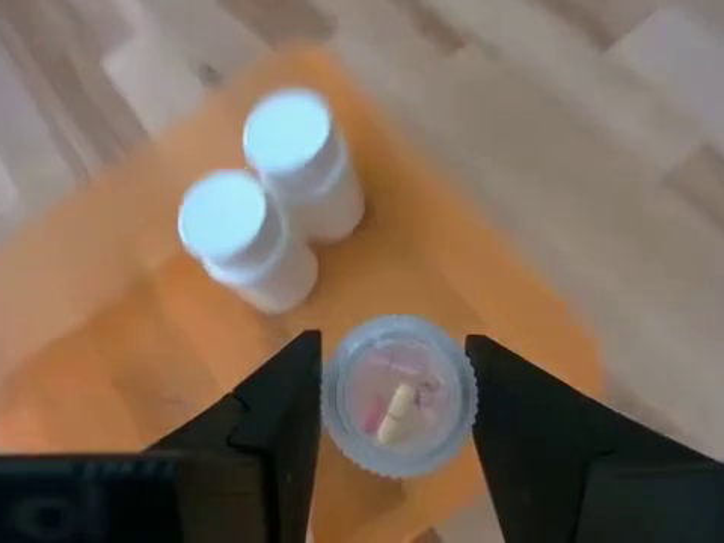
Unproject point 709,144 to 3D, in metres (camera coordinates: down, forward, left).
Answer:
(-0.065, 0.251, -0.178)

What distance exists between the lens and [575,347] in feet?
0.738

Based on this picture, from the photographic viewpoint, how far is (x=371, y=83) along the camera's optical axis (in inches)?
11.69

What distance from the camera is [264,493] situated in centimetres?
6.2

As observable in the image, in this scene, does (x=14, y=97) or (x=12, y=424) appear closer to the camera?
(x=12, y=424)

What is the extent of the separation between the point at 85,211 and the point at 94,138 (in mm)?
56

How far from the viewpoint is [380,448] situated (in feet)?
0.315

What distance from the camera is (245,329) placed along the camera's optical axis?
0.255 m

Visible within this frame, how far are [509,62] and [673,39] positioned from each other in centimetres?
8.9

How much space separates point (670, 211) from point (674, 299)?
0.149ft

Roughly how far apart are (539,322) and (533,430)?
0.167 meters

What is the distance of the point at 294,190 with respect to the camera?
202 millimetres

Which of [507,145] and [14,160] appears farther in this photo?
[14,160]

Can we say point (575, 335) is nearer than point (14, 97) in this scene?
Yes

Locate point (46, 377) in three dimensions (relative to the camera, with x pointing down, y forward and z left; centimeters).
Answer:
(5.9, 26.7, 17.6)

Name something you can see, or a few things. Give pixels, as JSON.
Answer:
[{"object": "clear pill bottle", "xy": [397, 395]}]

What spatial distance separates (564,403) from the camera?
7.3cm

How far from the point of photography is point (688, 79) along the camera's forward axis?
0.263 metres
